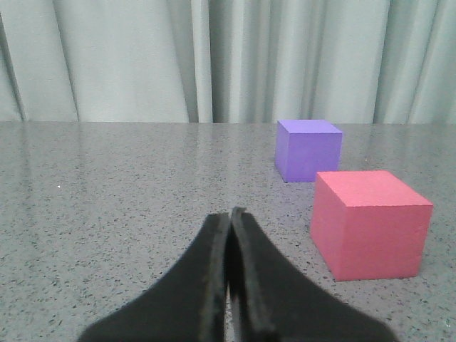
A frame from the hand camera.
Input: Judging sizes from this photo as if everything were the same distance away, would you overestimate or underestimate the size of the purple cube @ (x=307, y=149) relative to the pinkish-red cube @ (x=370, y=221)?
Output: underestimate
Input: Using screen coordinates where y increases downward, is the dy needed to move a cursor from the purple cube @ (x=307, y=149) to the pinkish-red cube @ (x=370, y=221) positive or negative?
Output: positive
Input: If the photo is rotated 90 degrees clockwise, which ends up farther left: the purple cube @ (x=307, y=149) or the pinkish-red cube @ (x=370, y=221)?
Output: the pinkish-red cube
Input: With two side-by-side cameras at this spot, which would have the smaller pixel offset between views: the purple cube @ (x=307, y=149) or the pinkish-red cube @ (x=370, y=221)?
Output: the purple cube
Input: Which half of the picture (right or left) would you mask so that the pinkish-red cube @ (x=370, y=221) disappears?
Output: right
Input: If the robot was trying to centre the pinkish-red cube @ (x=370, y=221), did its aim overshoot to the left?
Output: yes
